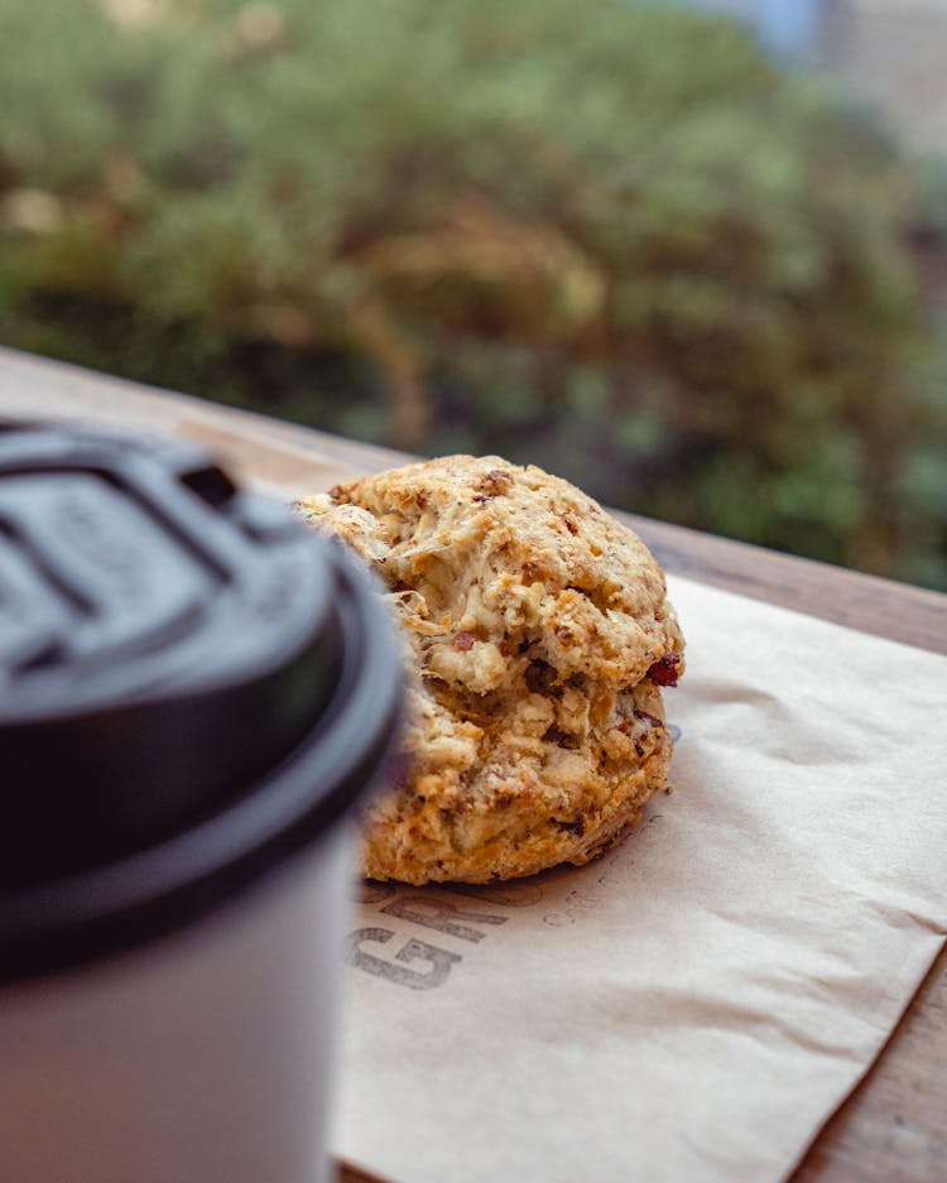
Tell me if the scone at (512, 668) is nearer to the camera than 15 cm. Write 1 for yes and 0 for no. 0
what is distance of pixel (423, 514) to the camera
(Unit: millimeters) Approximately 380 mm.
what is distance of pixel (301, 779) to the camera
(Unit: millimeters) Approximately 243 mm.
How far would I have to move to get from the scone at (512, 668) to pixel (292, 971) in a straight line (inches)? Approximately 4.3 in.
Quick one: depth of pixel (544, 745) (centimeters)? Approximately 36.0 cm.
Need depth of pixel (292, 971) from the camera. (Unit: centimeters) Approximately 26.2 cm.
